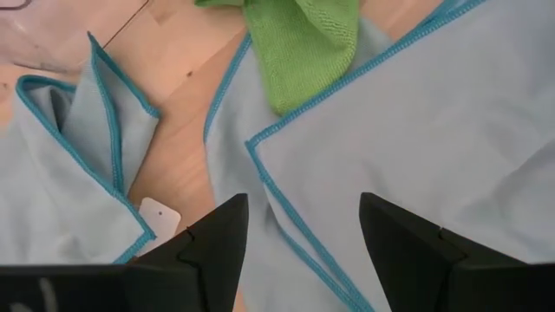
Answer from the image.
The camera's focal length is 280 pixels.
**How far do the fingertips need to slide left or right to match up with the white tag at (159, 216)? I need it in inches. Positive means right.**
-4.2

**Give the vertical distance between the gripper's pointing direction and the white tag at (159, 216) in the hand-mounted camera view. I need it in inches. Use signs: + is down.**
2.5

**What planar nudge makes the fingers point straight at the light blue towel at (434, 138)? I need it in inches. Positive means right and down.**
[3.9, -0.1]

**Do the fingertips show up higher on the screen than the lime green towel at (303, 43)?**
no

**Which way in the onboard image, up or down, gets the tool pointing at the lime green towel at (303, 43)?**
up

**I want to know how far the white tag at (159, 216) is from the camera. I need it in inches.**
8.8

